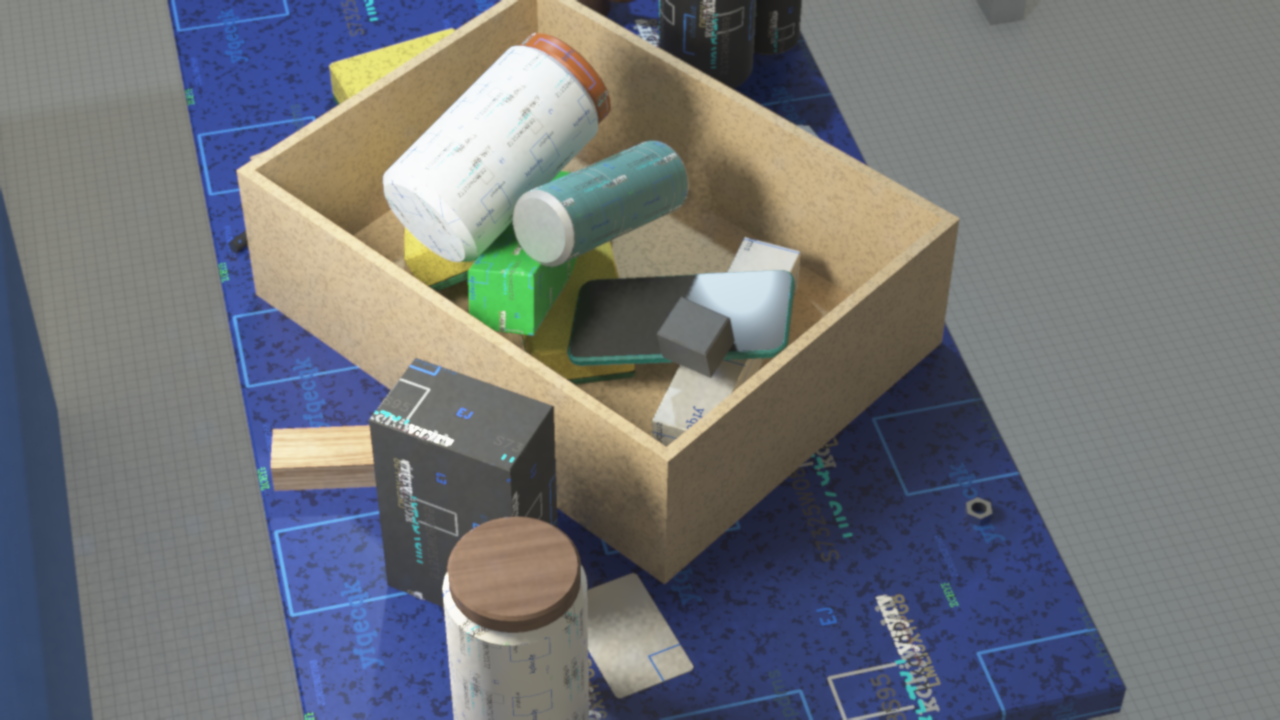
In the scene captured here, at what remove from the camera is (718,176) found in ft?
5.64

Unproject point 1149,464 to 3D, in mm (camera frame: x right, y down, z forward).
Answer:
(606, 124, 2742)

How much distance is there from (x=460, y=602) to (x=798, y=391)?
31.5 cm

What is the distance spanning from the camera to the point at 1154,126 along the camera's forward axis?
10.420 feet

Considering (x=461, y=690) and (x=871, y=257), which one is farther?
(x=871, y=257)

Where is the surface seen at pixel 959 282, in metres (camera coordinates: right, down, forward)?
(0.410, -0.099, 2.957)

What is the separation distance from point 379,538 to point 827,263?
1.300 ft

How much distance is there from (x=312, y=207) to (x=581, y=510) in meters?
0.33

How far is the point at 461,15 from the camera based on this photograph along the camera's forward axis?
1.92m

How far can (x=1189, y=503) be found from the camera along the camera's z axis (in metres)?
2.70

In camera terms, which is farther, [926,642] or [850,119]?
[850,119]

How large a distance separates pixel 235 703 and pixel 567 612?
1.26 metres

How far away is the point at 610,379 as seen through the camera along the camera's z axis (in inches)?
63.86

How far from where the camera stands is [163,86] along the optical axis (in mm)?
3220

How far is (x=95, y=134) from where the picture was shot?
123.91 inches

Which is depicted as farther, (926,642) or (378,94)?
(378,94)

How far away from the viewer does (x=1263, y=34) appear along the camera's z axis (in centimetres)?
332.1
